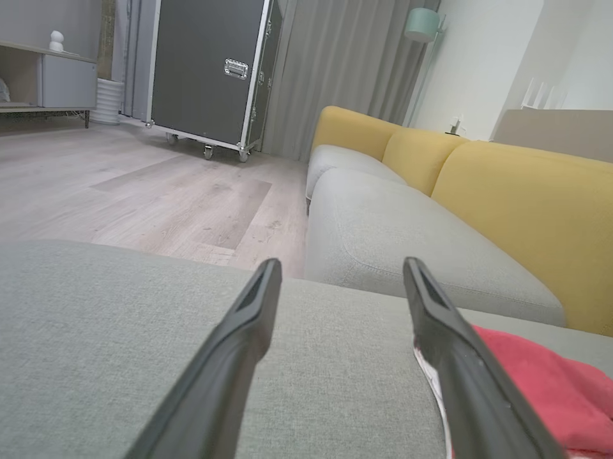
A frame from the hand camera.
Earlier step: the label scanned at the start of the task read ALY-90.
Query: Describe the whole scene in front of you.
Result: You are in a living room, with your two gripper fingers over a grey fabric surface that has a piece of red cloth on its right side. A sofa with light grey seats and a yellow back stretches away on the right. Behind it are grey curtains, a large black case on wheels and a pale wooden floor, with a low cabinet at the far left.
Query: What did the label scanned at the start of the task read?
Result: The label read ALY-90.
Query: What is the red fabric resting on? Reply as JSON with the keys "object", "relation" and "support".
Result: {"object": "red fabric", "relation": "on", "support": "grey upholstered surface"}
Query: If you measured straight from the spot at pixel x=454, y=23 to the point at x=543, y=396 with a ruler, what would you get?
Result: It comes to 10.9 ft.
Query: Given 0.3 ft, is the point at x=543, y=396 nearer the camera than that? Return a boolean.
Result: false
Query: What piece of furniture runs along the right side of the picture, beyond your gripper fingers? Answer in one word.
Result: Sofa
